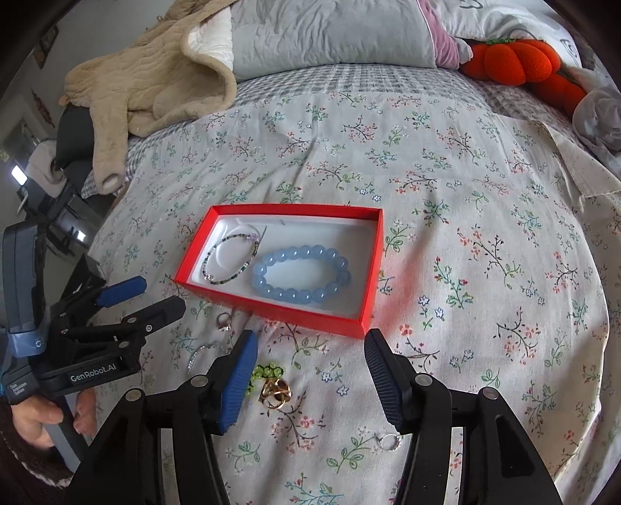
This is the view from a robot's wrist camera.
Input: Can you measure the point at (502, 287) to the point at (372, 226), in centimetres? Roughly is fine. Number only.
Output: 15
Input: So which is further, the point at (194, 148) or the point at (288, 369)?
Output: point at (194, 148)
Input: Give an estimate of the distance between the point at (421, 355) and the point at (168, 114). I need it in centimetres. Roughly is fine. Number only.
Output: 83
Input: Would the point at (349, 328) be farther from the viewpoint than the point at (372, 226)?
Output: nope
Input: What distance separates the point at (168, 114) from the camera, in centimetres? Roughly is fine. Number only.
Output: 51
Input: Please determine how far apart the point at (194, 148) and the point at (349, 328) are. I need it in centimetres. Roughly is fine. Number only.
Output: 52
Input: What is the depth value of the point at (502, 287), in centimetres? Roughly is fine. Number only.
Output: 18
Input: Please tell me the depth of the point at (421, 355) as seen from the camera. I need it in centimetres. Roughly is fine. Number only.
Output: 18
